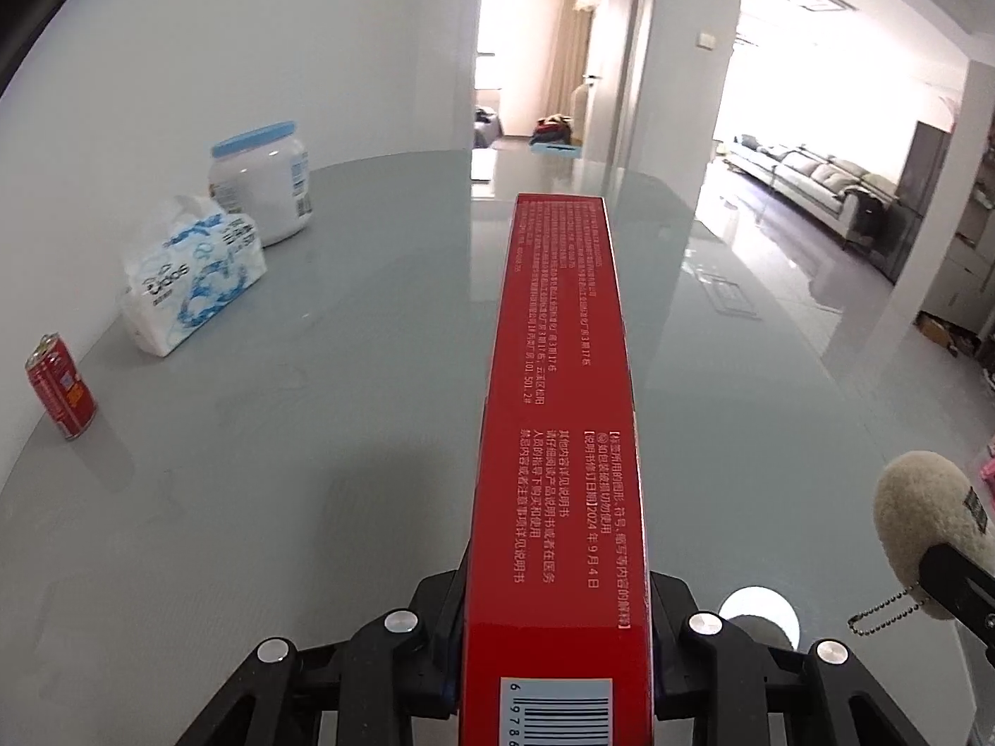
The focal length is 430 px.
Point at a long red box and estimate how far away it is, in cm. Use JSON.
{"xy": [554, 716], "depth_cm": 6.2}
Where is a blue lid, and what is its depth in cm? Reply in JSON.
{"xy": [261, 137], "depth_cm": 33.6}
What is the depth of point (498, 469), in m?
0.089
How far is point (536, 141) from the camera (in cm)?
312.7
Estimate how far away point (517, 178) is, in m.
0.652
